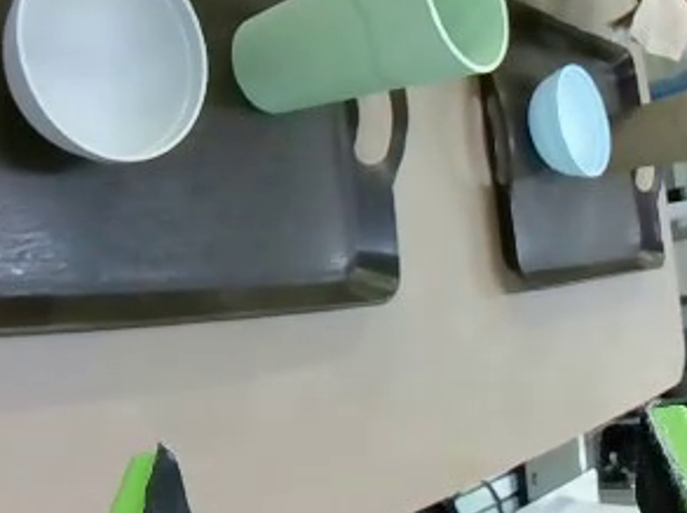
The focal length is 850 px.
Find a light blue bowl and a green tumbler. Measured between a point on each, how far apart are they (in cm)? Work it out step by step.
Light blue bowl: pixel (568, 118), depth ≈ 86.4 cm
Green tumbler: pixel (418, 15), depth ≈ 46.3 cm
Offset across the image ≈ 19.3 cm
Depth offset = 86.4 - 46.3 = 40.1 cm
Distance = √(offset across the image² + depth offset²) = √(19.3² + 40.1²) = 44.5 cm
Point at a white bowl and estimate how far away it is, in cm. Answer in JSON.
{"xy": [104, 48], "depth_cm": 46.7}
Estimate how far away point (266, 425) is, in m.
0.57
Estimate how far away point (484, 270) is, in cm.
85.4
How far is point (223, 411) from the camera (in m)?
0.54
